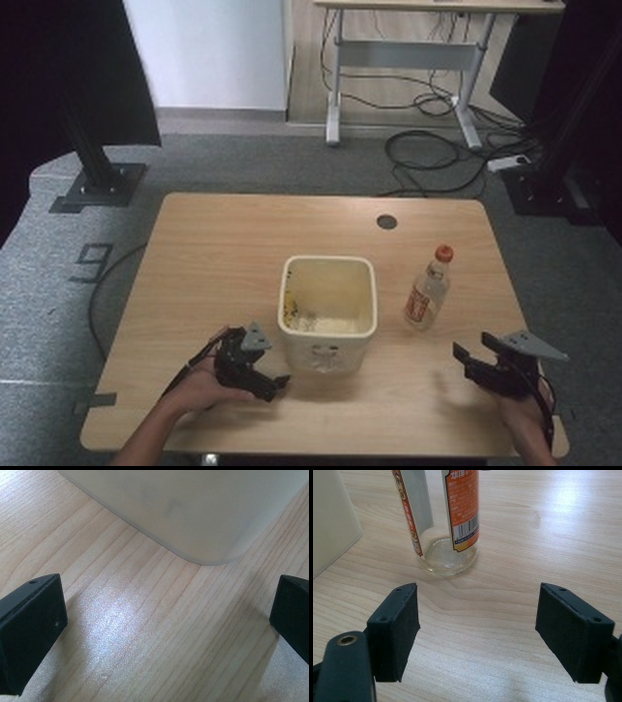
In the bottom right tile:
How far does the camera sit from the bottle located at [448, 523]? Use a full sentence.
Relative to the camera, the bottle located at [448, 523] sits at a depth of 15.3 centimeters.
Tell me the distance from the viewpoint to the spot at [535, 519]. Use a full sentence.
The camera sees the spot at [535, 519] at a depth of 25.0 centimeters.
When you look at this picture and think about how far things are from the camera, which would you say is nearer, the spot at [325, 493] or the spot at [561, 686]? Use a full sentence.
Between the spot at [325, 493] and the spot at [561, 686], the one that comes first in depth is the spot at [561, 686].
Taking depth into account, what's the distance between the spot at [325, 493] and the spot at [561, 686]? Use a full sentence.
The spot at [561, 686] lies at a distance from the spot at [325, 493] of about 25.0 centimeters.
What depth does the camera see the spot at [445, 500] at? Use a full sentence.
By my estimate, the spot at [445, 500] is 14.0 centimeters from the camera.
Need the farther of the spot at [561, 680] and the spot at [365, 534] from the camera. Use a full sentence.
Measured from the camera, the farther of the spot at [561, 680] and the spot at [365, 534] is the spot at [365, 534].
